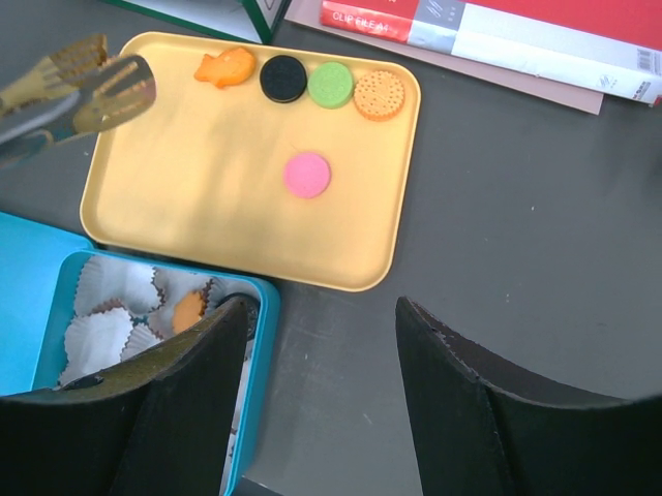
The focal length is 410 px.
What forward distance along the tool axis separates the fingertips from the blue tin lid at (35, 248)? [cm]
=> 18.6 cm or so.
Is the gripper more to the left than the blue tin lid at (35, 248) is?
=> No.
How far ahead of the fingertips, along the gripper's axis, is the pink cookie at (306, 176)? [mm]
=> 224 mm in the pointing direction.
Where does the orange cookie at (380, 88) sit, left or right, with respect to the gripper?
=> Right, that's it.
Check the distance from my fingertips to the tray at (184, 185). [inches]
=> The tray at (184, 185) is 11.9 in away.
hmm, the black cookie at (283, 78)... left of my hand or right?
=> Left for the black cookie at (283, 78).
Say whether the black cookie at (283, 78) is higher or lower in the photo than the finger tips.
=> In the photo, the black cookie at (283, 78) appears higher than the finger tips.
